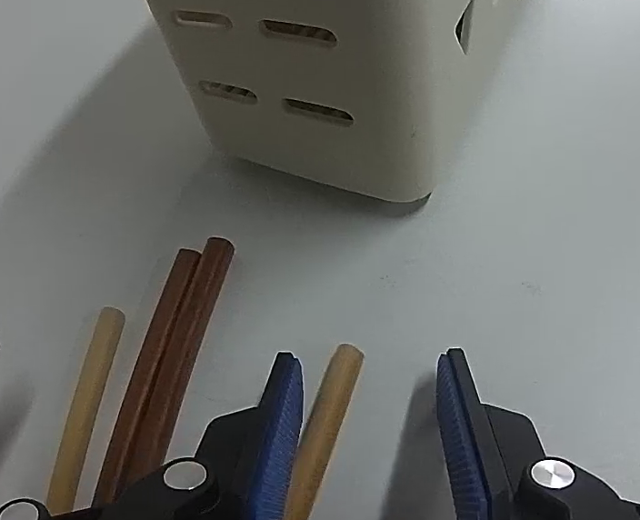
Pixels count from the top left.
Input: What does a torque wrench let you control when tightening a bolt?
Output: It lets you control how much turning force is applied to the bolt.
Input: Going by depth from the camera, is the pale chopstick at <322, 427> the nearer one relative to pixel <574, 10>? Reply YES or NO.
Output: YES
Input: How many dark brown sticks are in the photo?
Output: There are two dark brown sticks.
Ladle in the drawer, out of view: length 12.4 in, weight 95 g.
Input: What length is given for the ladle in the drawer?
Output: The ladle's length is given as 12.4 in.
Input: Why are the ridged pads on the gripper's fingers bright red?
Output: They aren't red; they're blue.
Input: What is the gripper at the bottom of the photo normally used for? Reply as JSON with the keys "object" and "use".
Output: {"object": "gripper", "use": "grasping and holding things"}
